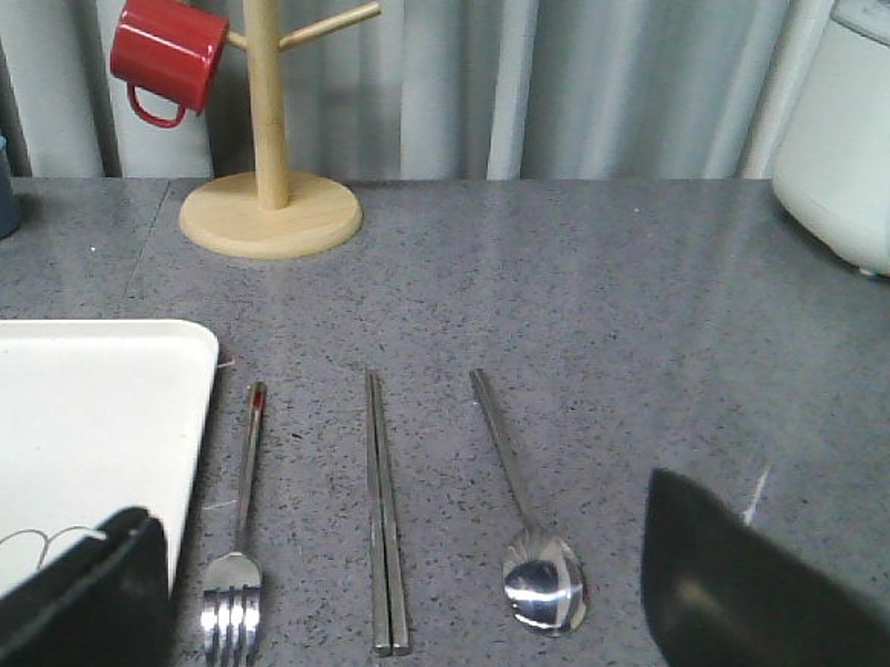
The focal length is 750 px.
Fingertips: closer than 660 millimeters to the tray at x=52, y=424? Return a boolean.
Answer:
true
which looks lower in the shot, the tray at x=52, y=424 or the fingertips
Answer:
the fingertips
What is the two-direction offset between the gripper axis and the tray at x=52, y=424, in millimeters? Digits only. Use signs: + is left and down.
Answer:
[192, 112]
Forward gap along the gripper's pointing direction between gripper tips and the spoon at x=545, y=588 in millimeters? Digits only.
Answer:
180
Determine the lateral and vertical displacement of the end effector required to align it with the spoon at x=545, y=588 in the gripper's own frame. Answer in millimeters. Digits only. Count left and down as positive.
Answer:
[-62, 146]
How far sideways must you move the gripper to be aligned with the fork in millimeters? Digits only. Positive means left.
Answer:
75
